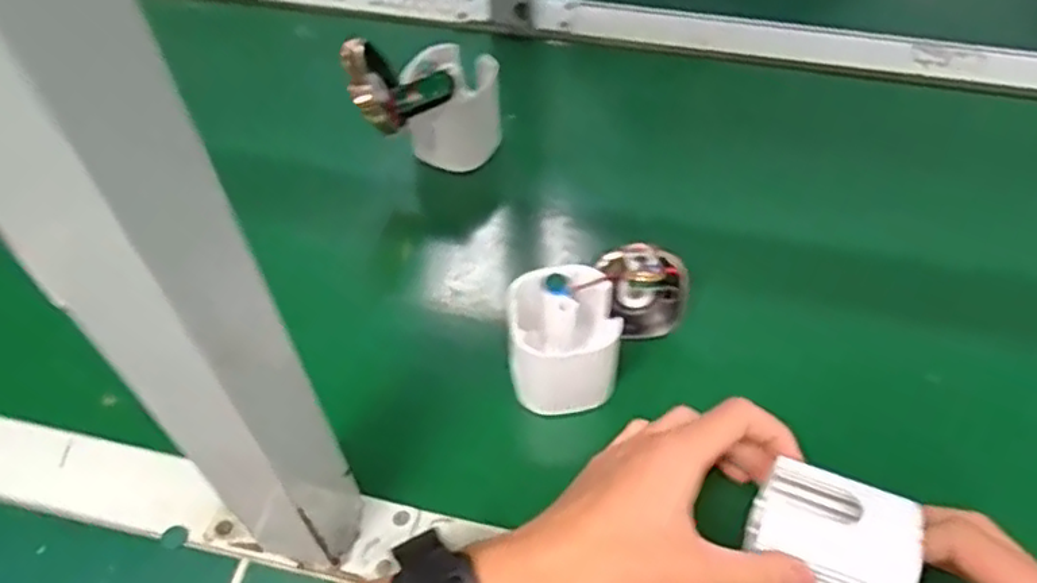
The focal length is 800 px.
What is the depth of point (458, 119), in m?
0.516
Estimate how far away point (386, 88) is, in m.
0.470
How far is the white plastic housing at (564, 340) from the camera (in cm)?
42.6
